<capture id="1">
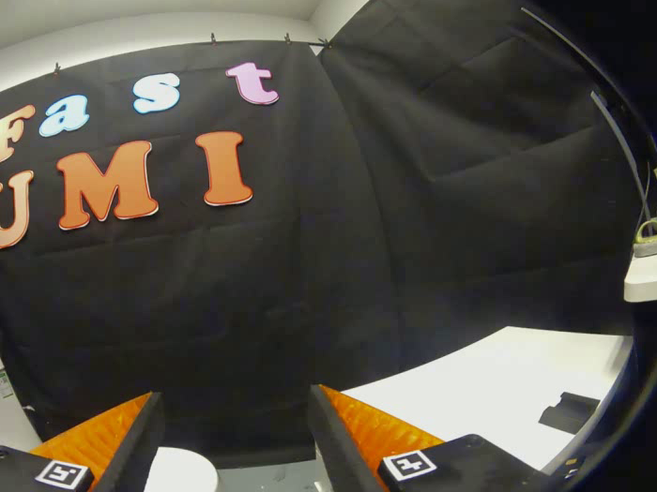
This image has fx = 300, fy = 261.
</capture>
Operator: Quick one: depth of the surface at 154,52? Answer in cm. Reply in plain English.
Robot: It's roughly 105.0 cm from the lens.
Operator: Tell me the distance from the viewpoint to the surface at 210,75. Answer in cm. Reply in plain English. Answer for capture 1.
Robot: Maybe 113.4 cm.
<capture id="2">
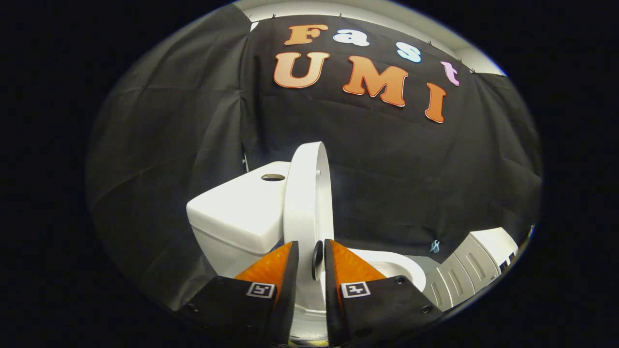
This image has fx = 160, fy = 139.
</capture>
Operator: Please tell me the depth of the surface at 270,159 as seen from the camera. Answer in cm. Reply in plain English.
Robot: Its depth is about 113.2 cm.
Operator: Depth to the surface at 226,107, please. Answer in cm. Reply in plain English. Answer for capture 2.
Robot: I'd estimate 77.4 cm.
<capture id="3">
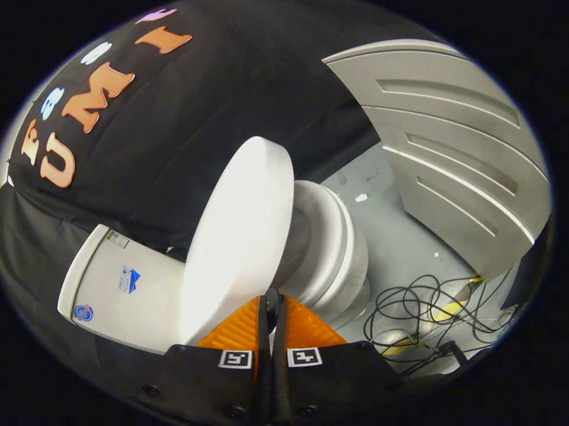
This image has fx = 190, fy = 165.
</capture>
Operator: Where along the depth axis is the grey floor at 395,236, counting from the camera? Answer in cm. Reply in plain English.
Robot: 55.7 cm from the camera.
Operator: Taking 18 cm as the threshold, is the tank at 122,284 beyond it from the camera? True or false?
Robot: True
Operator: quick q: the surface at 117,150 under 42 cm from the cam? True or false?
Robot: False
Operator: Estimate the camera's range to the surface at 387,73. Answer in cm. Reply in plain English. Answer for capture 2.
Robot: The surface at 387,73 sits about 72.6 cm away.
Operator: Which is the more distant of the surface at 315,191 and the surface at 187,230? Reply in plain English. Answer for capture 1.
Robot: The surface at 315,191 is farther.
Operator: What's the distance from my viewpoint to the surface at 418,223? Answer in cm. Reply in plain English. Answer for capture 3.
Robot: I'd say 52.0 cm.
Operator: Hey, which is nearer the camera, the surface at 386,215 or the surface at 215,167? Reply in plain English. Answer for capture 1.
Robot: The surface at 215,167, by the look of it.
